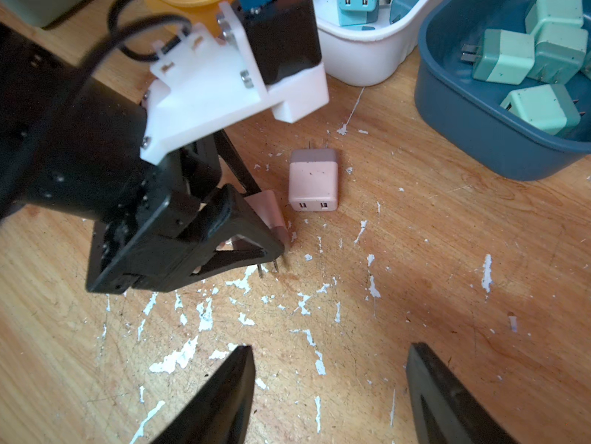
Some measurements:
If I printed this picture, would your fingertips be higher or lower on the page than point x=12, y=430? higher
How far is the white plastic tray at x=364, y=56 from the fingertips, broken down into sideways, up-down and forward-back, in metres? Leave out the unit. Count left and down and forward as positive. -0.029, -0.106, 0.200
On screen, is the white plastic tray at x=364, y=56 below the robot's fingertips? no
